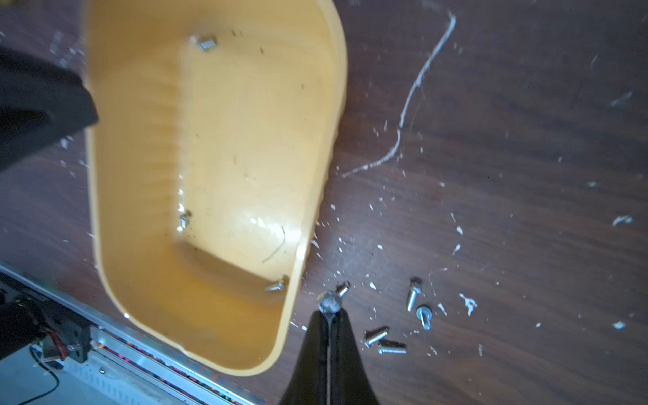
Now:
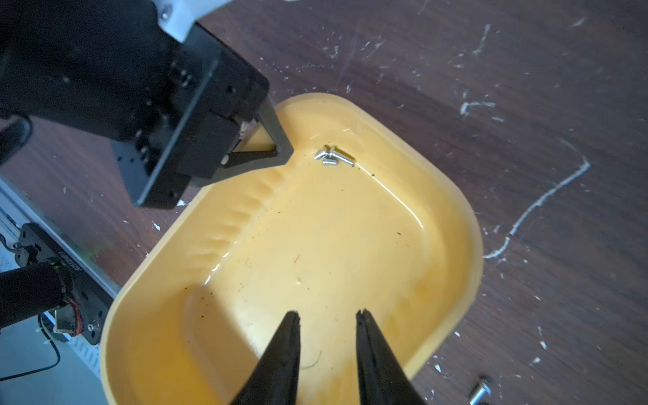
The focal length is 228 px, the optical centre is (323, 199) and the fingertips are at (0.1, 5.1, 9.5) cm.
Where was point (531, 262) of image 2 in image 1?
[427, 148]
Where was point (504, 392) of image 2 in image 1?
[436, 289]
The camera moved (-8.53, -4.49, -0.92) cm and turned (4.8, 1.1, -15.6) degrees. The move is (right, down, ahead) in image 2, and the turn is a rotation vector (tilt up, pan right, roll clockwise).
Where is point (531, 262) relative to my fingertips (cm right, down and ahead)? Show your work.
Match in image 1: (427, 148)
Lens distortion: small
With the camera's turn undone = (427, 148) rotated by (-4.8, -1.1, 15.6) degrees = (428, 196)
Disparity in x = 428 − 531 = -103 px
Pixels from centre = 428 − 323 = 105 px
Depth = (focal length × move right − pixels from centre × move ahead) ÷ disparity = (228 × (-8.53) − 105 × (-0.92)) ÷ (-103) = (-1944.84 − (-96.6)) ÷ (-103) = -1848.24 ÷ (-103) = 17.9 cm
Right of the camera ≈ 16.4 cm
Down from the camera ≈ 4.6 cm
Offset = (right, down, depth) − fingertips = (16.4, 4.6, 17.9) − (0.1, 5.1, 9.5) = (16.3, -0.5, 8.4) cm
Between the fingers? no
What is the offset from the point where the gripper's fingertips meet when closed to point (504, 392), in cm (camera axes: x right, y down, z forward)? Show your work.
Match in image 1: (436, 289)
Lens distortion: small
With the camera's turn undone = (436, 289) rotated by (-4.8, -1.1, 15.6) degrees = (404, 339)
Disparity in x = 404 − 504 = -100 px
Pixels from centre = 404 − 323 = 81 px
Depth = (focal length × move right − pixels from centre × move ahead) ÷ disparity = (228 × (-8.53) − 81 × (-0.92)) ÷ (-100) = (-1944.84 − (-74.52)) ÷ (-100) = -1870.32 ÷ (-100) = 18.7 cm
Right of the camera ≈ 14.9 cm
Down from the camera ≈ 14.9 cm
Offset = (right, down, depth) − fingertips = (14.9, 14.9, 18.7) − (0.1, 5.1, 9.5) = (14.8, 9.8, 9.2) cm
Between the fingers? no
